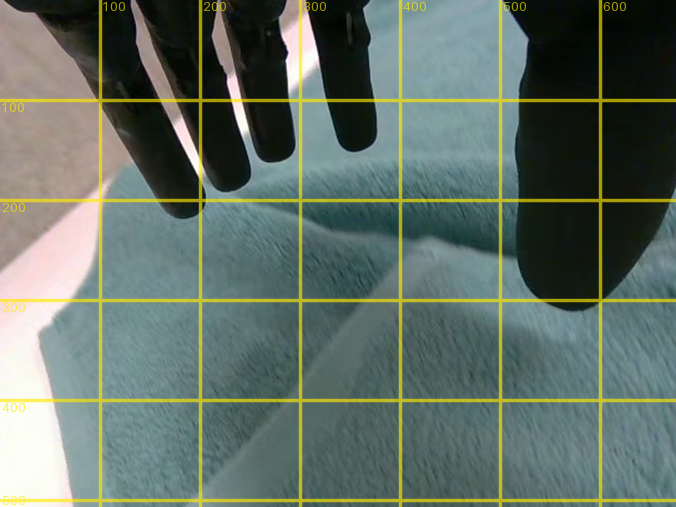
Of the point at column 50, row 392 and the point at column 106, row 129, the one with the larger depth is the point at column 106, row 129.
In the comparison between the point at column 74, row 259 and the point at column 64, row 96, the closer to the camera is the point at column 74, row 259.
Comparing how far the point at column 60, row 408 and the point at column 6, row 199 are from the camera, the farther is the point at column 6, row 199.
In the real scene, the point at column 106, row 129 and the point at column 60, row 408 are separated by 15.1 inches, point to point.
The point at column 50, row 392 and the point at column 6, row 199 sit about 12.1 inches from each other.
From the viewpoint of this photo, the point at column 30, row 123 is 20.5 inches away.
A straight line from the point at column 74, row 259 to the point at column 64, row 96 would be 8.1 inches long.
